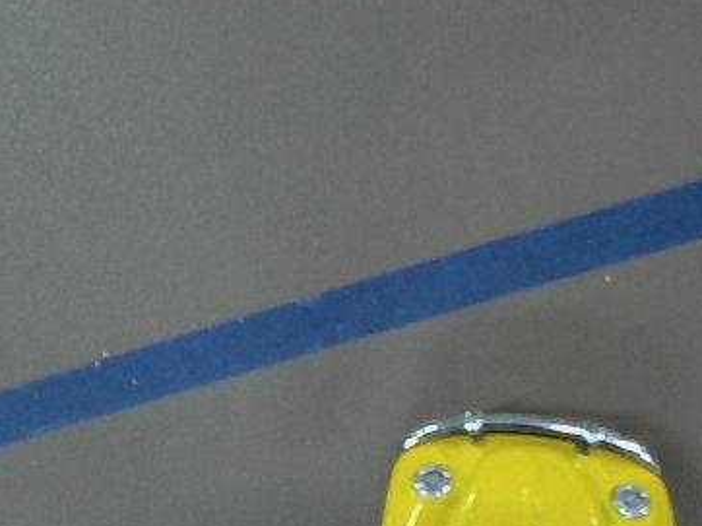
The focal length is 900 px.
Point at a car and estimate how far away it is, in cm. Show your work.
Position in the image: (507, 507)
Edges: (386, 505), (671, 505)
Apparent size = 671 − 386 = 285 px
Actual size ≈ 4.6 cm
Distance = focal length × actual size / apparent size = 900 × 4.6 / 285 = 14.5 cm
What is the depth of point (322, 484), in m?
0.163
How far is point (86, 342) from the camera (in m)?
0.165
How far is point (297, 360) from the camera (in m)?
0.162
